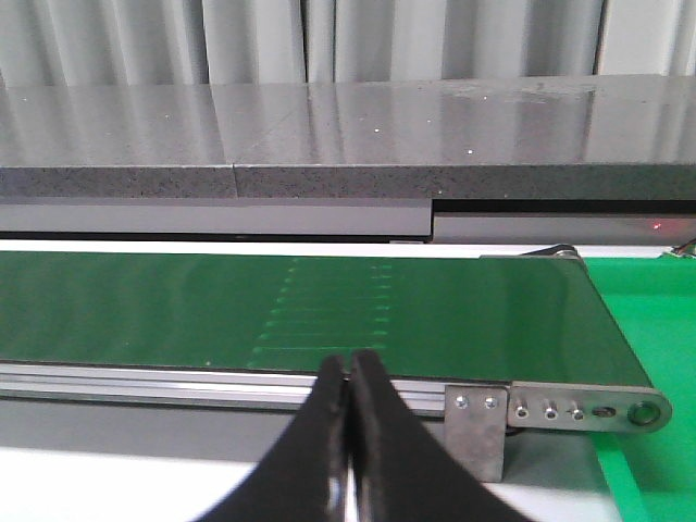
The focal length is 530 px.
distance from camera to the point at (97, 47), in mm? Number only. 1222
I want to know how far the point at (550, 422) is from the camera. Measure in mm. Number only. 284
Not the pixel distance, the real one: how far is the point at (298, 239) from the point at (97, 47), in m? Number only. 0.895
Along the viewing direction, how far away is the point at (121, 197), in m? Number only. 0.635
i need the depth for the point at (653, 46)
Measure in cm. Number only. 103.7
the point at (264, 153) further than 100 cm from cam no
